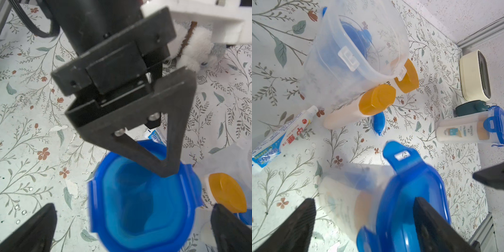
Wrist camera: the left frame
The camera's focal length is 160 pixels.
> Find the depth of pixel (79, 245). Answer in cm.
Roughly 23.1 cm.
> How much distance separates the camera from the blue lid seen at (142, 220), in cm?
Roughly 12.8 cm.
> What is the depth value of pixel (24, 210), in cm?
Roughly 24.0 cm.
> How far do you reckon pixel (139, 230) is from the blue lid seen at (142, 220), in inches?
Roughly 0.3 in.
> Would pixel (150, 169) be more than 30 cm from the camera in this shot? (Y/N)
N.
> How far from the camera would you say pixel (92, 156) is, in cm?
Roughly 28.0 cm.
